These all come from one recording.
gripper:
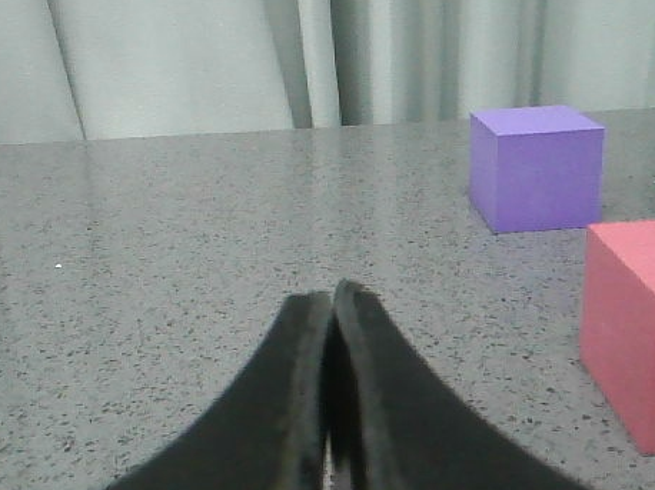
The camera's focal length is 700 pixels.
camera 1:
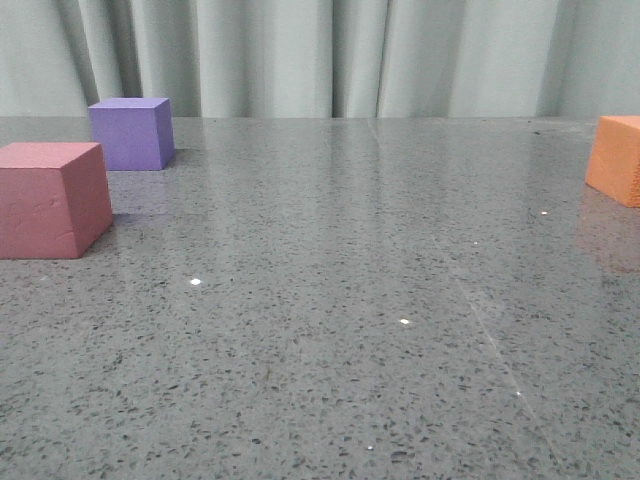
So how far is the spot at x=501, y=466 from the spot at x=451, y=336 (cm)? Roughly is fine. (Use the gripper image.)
About 25 cm
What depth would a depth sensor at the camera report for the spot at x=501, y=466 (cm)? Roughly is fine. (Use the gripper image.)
About 7 cm
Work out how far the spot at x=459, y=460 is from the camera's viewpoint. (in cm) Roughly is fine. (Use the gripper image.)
About 7 cm
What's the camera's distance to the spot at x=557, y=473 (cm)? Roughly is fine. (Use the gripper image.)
About 7 cm
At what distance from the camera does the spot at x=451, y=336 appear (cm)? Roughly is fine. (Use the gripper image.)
About 31 cm
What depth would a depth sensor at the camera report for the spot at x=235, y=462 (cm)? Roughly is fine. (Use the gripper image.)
About 7 cm
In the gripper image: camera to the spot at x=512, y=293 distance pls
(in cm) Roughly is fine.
About 34 cm
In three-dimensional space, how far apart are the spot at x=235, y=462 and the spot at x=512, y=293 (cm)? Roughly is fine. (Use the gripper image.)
About 29 cm
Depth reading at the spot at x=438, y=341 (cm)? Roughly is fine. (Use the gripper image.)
About 31 cm
